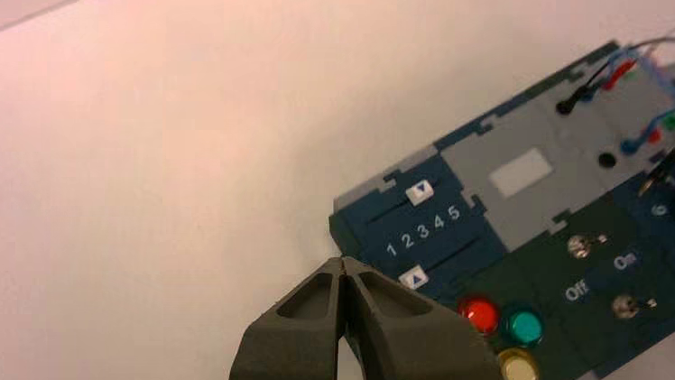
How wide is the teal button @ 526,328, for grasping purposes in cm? 2.4 centimeters
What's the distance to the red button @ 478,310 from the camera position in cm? 29.4 centimeters
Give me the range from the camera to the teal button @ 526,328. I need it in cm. 28.8 centimeters
